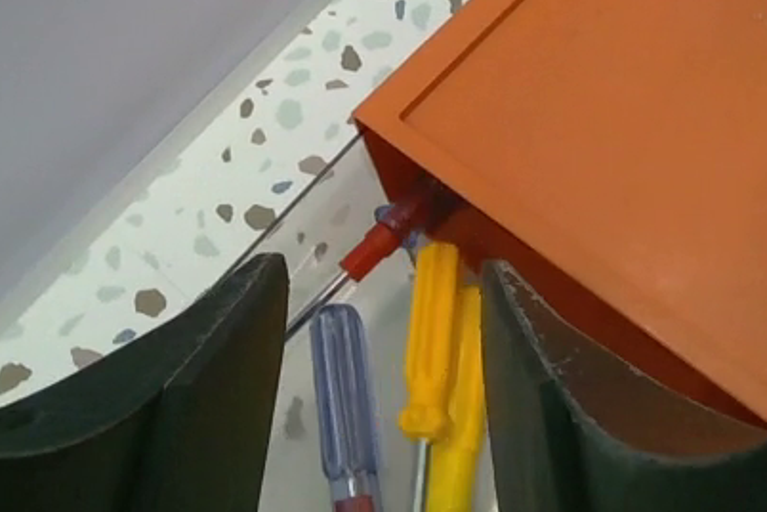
**Question:** Were the photo printed and hung upside down on a wall, which of the blue-handled screwdriver at <344, 398> or the red-handled screwdriver at <382, 243> would be seen nearer the floor?
**Answer:** the red-handled screwdriver

**Question:** Plotting raw top-origin pixel (x, y) centers on a standard y-up chart, which point sits nearer the chart's bottom, the red-handled screwdriver at <382, 243> or the yellow screwdriver at <439, 379>?
**Answer:** the red-handled screwdriver

